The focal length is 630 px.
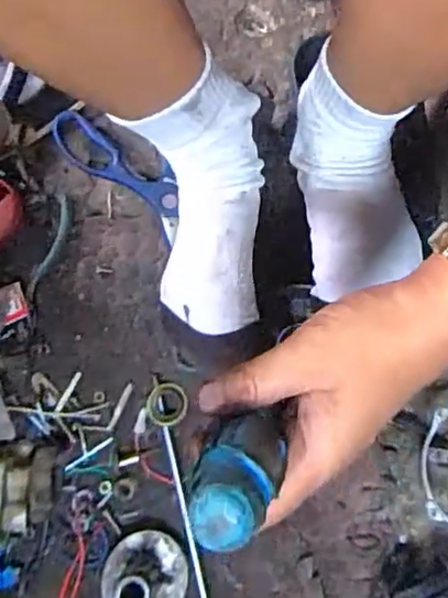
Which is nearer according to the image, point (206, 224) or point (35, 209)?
point (206, 224)

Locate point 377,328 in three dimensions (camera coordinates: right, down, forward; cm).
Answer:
(6.6, 1.2, 27.2)

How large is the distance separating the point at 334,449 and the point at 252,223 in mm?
220

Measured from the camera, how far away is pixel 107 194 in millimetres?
566

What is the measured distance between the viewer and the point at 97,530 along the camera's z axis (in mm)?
535

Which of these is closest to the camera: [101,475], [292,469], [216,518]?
[216,518]

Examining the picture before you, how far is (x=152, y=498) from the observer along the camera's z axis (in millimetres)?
529

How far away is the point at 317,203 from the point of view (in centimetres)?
45.0

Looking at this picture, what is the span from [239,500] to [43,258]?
1.194 ft

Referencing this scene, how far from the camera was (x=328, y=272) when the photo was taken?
1.454 ft

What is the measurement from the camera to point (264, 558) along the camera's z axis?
511mm

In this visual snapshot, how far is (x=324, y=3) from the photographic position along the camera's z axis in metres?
0.55

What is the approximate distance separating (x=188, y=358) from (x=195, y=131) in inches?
7.57

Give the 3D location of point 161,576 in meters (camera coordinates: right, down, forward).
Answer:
(-0.039, 0.183, 0.504)

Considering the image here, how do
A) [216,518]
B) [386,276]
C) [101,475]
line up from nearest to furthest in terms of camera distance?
1. [216,518]
2. [386,276]
3. [101,475]

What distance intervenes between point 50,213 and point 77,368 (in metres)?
0.13

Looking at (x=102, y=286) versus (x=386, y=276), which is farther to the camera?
(x=102, y=286)

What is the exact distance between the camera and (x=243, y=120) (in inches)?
17.48

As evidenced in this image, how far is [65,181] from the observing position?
1.855ft

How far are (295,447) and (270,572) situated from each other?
0.26m

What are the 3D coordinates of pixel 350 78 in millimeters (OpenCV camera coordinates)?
(77, -134, 362)

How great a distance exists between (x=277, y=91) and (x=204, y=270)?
7.65 inches

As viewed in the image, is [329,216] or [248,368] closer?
[248,368]
